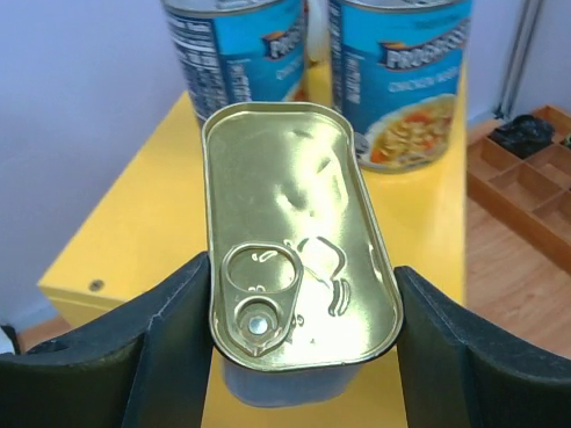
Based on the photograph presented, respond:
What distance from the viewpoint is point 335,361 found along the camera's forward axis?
11.7 centimetres

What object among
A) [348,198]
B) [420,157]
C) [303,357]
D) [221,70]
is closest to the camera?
[303,357]

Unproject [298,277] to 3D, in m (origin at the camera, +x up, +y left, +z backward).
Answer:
(-0.018, -0.004, -0.130)

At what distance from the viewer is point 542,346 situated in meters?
0.56

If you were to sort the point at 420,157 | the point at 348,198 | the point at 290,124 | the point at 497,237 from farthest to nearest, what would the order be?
the point at 497,237 > the point at 420,157 > the point at 290,124 > the point at 348,198

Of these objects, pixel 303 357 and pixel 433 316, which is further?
pixel 303 357

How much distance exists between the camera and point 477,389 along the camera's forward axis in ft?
0.22

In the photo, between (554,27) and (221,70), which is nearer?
(221,70)

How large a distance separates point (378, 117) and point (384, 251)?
156 mm

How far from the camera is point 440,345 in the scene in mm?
88

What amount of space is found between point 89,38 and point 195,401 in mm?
500

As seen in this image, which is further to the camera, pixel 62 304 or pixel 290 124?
pixel 62 304

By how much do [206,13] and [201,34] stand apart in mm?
13

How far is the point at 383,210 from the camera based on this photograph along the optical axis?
0.917 feet

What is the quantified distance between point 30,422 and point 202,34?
0.23 metres

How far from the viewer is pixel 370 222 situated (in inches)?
5.61

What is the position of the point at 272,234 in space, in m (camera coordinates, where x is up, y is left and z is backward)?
(-0.006, 0.004, -0.140)

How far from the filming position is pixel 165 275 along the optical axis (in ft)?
0.86

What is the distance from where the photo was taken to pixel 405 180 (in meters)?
0.30

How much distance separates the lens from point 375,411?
0.27m

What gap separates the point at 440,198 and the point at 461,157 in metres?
0.04

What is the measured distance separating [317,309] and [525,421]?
75 millimetres

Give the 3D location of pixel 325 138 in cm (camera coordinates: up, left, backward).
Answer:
(2.8, -1.5, -16.6)
